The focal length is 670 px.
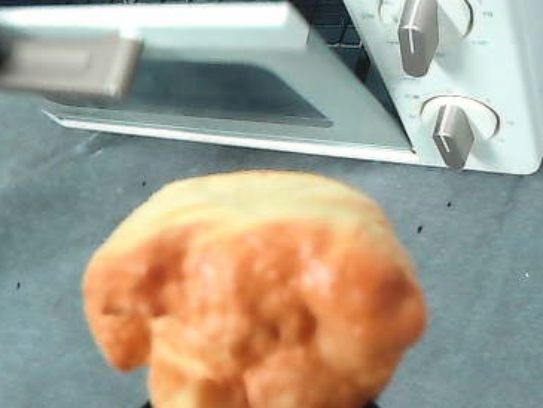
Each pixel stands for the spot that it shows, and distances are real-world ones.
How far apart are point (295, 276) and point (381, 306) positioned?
11 millimetres

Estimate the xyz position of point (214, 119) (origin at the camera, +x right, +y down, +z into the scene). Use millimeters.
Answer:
(-38, -56, 447)

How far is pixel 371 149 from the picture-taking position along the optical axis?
39.7cm

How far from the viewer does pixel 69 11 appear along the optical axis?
0.322m

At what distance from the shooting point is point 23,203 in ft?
1.807

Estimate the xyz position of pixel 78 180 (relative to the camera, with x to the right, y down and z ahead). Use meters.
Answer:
(-0.156, -0.019, 0.537)

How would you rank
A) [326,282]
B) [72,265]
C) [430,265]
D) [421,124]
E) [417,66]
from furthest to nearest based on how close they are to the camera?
1. [72,265]
2. [430,265]
3. [421,124]
4. [417,66]
5. [326,282]

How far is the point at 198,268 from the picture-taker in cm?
8.1

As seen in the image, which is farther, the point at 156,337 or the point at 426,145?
the point at 426,145

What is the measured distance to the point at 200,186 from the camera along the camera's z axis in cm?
10.1

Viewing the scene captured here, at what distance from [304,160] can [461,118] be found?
0.503 feet

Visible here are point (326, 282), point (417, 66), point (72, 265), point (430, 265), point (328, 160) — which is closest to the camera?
point (326, 282)

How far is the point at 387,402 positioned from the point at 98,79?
0.723ft

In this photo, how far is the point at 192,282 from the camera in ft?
0.266

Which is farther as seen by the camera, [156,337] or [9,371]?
[9,371]

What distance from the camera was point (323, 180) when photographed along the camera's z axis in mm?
104

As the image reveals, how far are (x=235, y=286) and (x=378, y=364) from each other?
0.067 feet

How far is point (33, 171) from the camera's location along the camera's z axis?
564 millimetres

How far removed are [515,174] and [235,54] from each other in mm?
184

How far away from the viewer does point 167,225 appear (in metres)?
0.087

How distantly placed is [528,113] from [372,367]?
258mm

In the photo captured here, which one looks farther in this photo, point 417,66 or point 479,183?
point 479,183

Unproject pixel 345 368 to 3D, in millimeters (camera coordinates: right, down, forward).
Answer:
(9, 20, 82)
